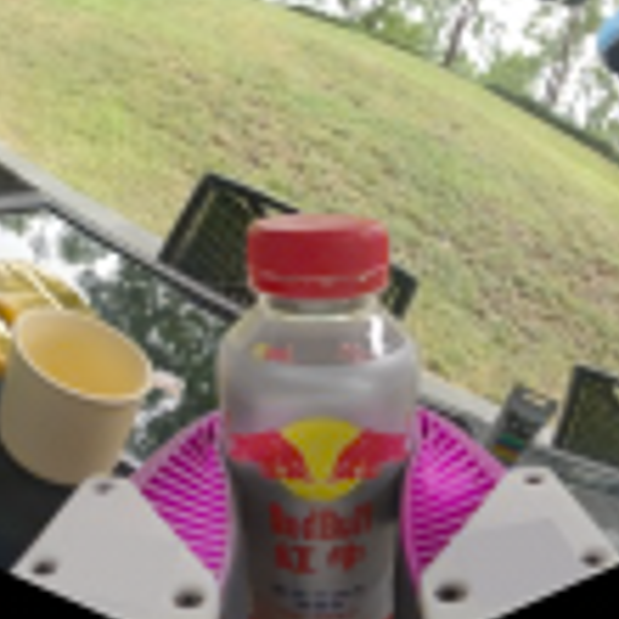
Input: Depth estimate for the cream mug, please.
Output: It's 0.24 metres away.
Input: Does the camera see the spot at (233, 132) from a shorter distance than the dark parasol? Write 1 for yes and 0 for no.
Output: I can't tell, because I don't see any dark parasol.
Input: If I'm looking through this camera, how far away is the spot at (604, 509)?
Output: 0.60 metres or so.
